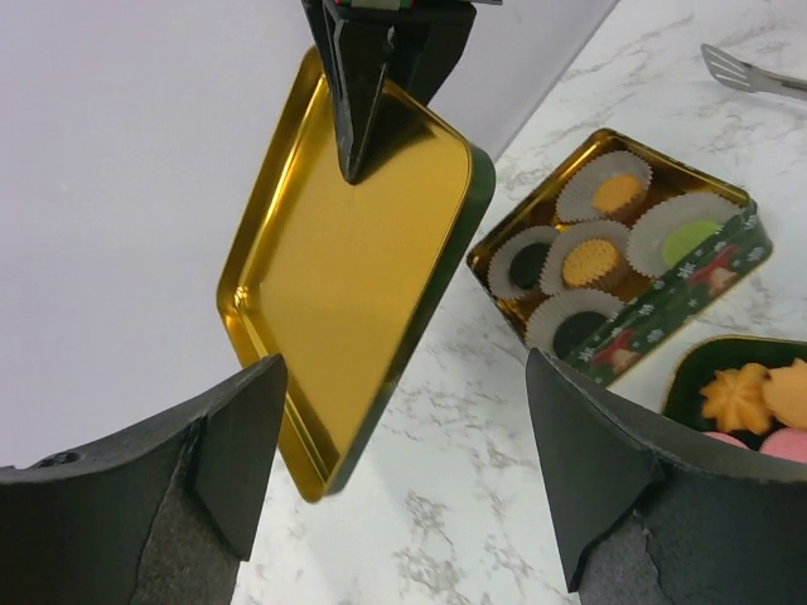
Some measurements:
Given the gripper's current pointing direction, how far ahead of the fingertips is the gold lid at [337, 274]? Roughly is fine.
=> 4 inches
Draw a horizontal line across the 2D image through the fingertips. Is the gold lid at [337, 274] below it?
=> no
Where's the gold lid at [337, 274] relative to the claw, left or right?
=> left
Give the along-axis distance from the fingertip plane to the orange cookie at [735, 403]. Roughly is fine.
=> 2 inches
